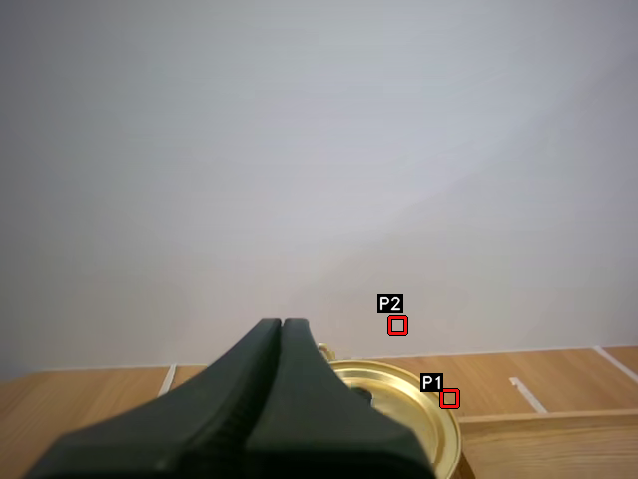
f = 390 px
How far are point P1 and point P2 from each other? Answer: The distance of point P1 from point P2 is about 11.3 cm.
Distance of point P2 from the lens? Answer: Point P2 has a depth from the camera of 53.8 cm.
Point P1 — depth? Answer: Point P1 appears at a camera distance of 46.8 cm.
